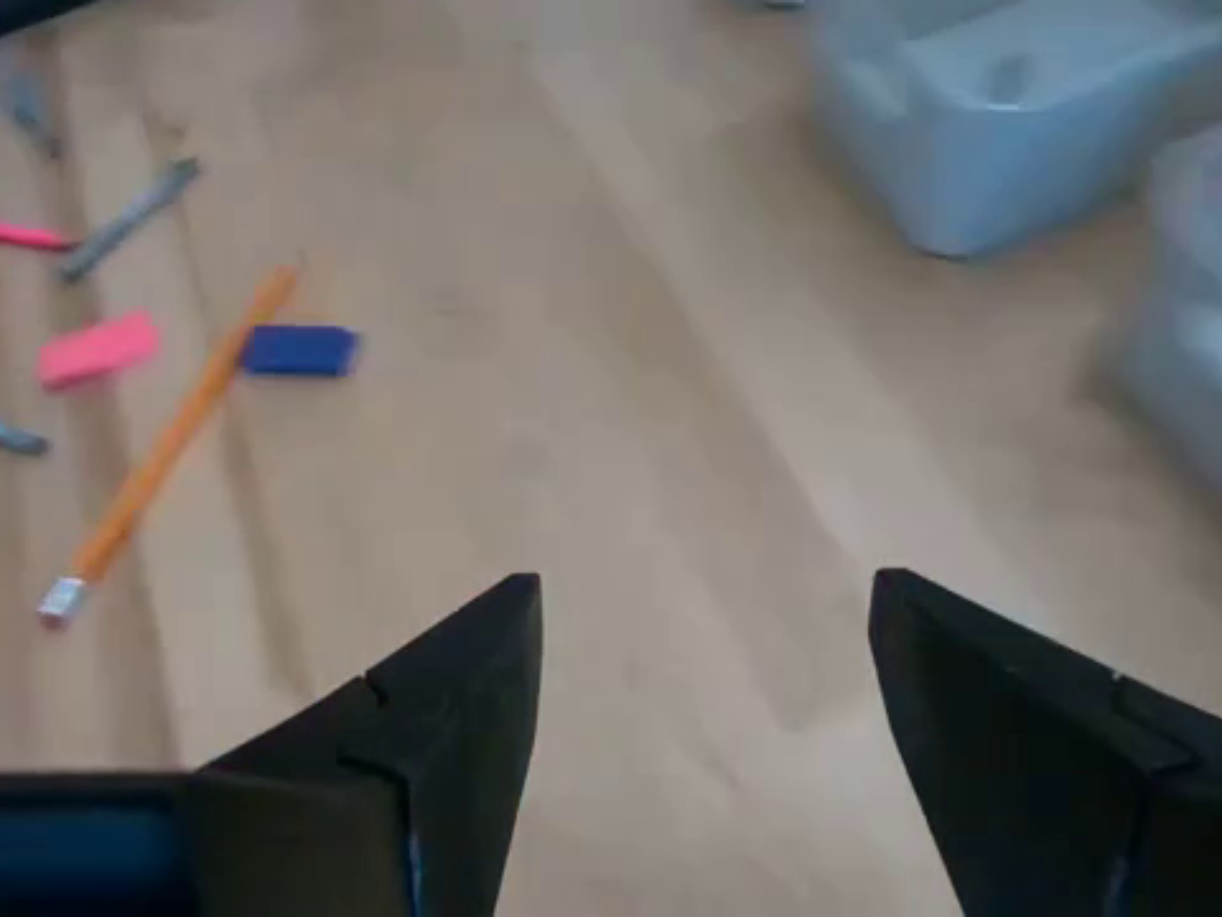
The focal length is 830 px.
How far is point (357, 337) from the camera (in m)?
0.35
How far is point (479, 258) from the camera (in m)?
0.36
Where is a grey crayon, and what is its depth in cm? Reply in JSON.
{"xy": [159, 194], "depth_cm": 40.8}
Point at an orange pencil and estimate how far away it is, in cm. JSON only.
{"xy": [57, 607], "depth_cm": 30.5}
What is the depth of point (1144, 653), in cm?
25.7
